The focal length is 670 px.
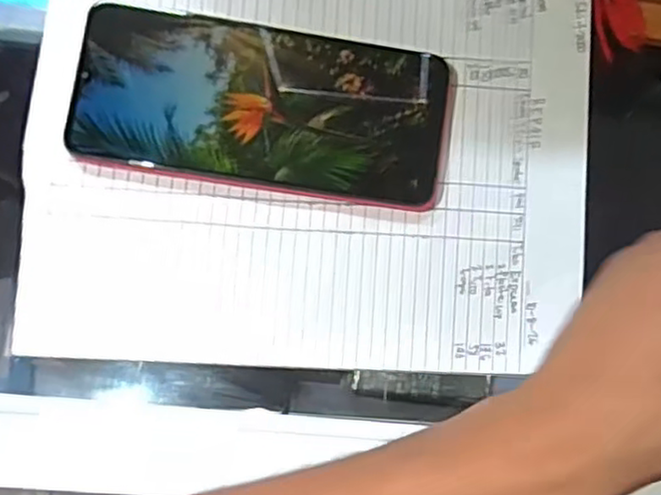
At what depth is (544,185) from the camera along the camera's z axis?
0.308 metres

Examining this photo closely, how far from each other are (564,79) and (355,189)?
11.4cm

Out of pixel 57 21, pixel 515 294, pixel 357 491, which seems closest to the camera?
pixel 357 491

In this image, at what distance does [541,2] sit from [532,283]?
0.138 meters

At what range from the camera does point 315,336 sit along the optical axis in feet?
1.017

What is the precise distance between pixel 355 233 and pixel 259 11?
0.113 metres

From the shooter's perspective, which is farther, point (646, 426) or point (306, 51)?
point (306, 51)

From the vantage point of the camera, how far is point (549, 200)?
0.306 meters

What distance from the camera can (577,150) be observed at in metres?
0.306

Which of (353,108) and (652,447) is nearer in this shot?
(652,447)

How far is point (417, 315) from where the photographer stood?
0.307 metres

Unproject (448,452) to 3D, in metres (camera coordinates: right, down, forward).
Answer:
(0.041, 0.072, 0.227)

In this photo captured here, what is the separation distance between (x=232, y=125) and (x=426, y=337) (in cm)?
12.8

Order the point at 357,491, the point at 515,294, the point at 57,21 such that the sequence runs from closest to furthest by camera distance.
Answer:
the point at 357,491 < the point at 515,294 < the point at 57,21

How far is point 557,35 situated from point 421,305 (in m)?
0.148

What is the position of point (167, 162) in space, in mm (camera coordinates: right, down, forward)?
(-67, -36, 321)

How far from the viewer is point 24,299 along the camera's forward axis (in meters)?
0.326

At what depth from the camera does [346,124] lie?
0.316 m

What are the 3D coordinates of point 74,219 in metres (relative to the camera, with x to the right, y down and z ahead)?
(-0.106, -0.010, 0.328)

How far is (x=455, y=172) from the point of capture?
0.315 meters

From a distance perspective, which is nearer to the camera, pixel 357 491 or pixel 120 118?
pixel 357 491

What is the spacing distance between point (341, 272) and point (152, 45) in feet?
0.424

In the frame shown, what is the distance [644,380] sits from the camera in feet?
0.667
